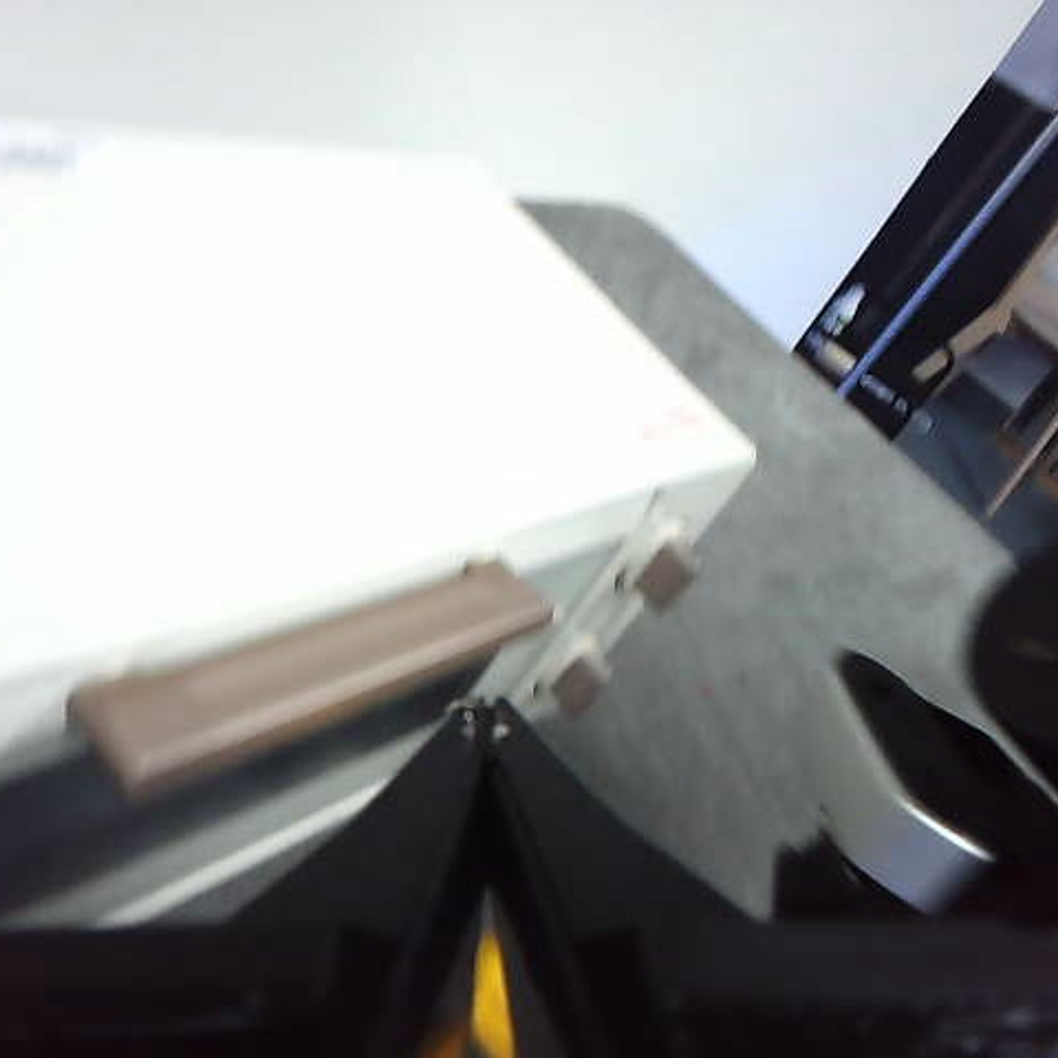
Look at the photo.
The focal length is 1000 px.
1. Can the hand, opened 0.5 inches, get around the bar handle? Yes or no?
no
